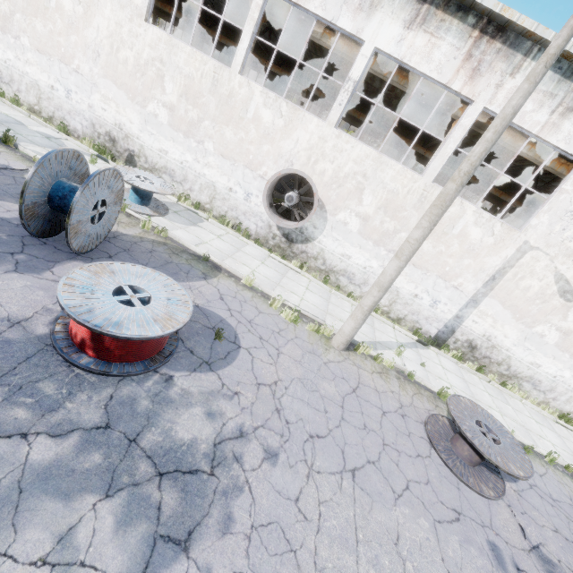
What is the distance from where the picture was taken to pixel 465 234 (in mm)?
10781

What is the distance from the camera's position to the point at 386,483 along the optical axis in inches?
211

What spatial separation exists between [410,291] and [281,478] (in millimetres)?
9564

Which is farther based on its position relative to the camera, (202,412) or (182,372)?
(182,372)

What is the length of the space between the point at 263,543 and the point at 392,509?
253 cm

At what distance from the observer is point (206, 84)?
434 inches

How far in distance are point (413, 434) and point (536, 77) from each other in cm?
792

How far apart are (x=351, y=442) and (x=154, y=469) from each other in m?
3.70

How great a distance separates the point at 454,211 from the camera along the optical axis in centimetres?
1060

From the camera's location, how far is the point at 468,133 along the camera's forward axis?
19.4 metres

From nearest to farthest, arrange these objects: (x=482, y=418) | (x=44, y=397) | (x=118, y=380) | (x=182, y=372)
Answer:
(x=44, y=397), (x=118, y=380), (x=182, y=372), (x=482, y=418)

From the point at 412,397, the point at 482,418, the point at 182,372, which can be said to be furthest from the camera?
the point at 412,397

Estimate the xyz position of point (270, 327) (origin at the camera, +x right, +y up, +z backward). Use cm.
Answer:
(-43, -111, -781)

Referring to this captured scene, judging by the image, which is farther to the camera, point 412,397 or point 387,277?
point 412,397

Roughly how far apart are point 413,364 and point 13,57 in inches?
811

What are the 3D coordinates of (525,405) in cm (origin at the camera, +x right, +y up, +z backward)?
(983, -487, -1176)

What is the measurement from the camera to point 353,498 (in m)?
4.79

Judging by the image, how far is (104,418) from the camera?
4.03 m

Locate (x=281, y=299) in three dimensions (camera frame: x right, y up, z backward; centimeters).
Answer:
(-15, -39, -856)

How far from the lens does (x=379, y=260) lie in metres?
11.8

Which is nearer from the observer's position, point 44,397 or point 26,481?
point 26,481

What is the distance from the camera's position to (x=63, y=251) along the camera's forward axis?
21.2ft

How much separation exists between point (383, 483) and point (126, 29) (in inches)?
656
